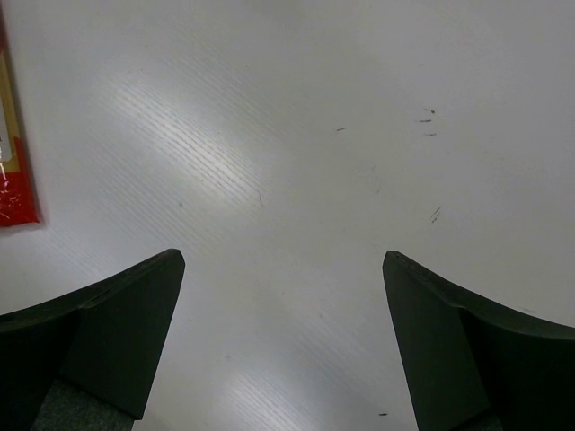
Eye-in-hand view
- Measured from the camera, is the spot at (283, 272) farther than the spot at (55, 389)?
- yes
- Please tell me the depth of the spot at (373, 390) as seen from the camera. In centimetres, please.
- 30.5 centimeters
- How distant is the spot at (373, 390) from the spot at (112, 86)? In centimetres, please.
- 35.8 centimeters
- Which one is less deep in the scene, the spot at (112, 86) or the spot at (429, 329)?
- the spot at (429, 329)
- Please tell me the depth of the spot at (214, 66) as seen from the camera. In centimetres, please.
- 32.3 centimeters
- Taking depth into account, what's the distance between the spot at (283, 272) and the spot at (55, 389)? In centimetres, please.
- 24.0 centimeters
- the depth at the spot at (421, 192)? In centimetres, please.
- 31.8 centimeters
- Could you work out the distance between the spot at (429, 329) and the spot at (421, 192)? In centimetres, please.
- 23.9 centimeters
